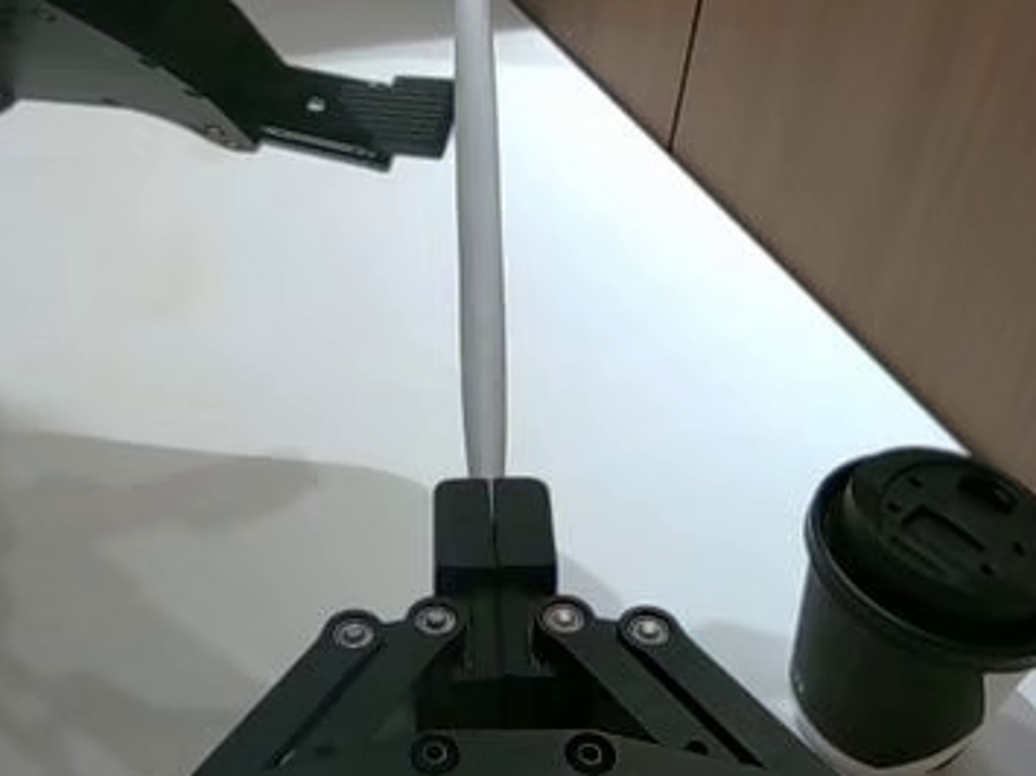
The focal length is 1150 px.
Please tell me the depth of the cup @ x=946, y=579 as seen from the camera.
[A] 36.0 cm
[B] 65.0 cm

A

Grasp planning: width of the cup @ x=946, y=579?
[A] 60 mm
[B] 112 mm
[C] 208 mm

B

